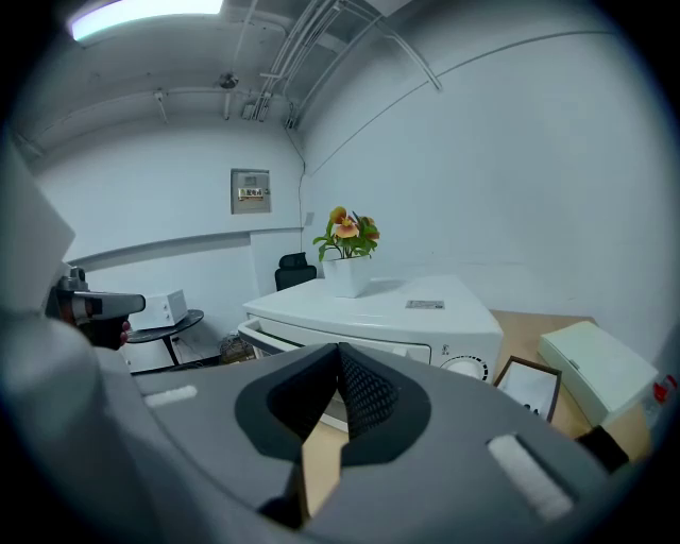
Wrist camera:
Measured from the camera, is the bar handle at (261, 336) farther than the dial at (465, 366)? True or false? True.
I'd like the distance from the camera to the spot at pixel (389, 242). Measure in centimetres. 111.3 centimetres.
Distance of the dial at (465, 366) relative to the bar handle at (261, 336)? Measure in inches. 10.1 inches.
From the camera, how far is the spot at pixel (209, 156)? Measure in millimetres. 1288 millimetres.
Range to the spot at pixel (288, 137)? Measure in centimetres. 177.2 centimetres.
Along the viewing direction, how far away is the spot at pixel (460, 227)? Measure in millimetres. 714 millimetres.
